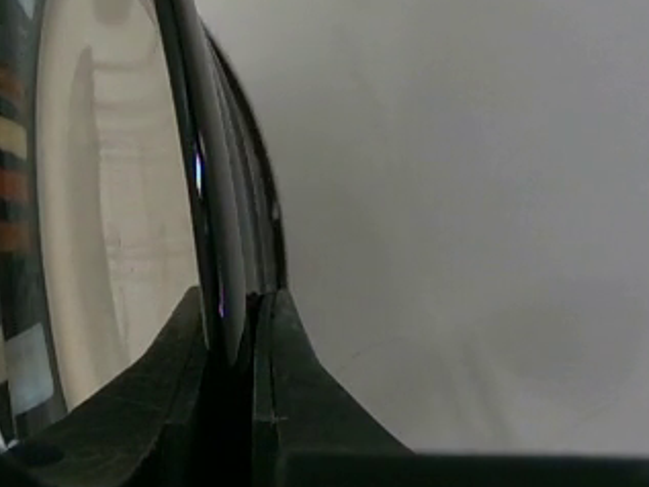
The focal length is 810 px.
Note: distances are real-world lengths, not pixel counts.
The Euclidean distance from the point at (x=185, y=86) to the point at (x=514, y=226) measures 0.171 meters.
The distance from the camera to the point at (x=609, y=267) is 0.235 meters.
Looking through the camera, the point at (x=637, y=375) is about 0.234 meters away.
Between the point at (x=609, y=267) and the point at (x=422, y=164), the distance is 0.085 meters.
